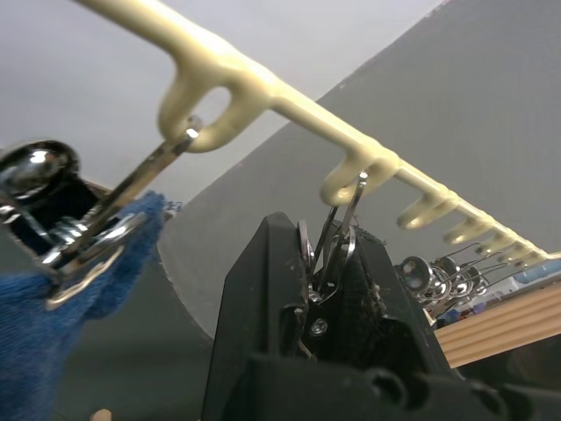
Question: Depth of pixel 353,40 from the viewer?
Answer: I'd estimate 81.1 cm.

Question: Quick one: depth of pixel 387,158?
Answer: I'd estimate 9.4 cm.

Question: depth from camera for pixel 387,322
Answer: Roughly 6.3 cm.

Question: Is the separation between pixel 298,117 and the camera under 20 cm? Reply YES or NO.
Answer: YES

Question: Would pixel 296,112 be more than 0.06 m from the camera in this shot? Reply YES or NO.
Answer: YES

